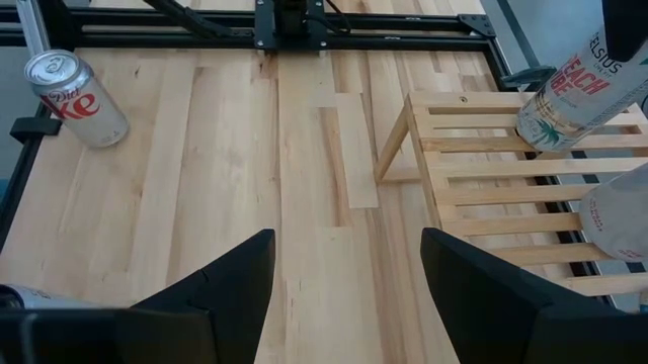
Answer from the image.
Operator: Which way would you flick the silver-and-red can at column 68, row 89, left or right from the camera's view, to widen its gap to the white can at column 597, row 85?
Robot: left
Operator: After img = np.flipud(img), which side of the silver-and-red can at column 68, row 89 is the white can at column 597, row 85 on, left or right?
Robot: right
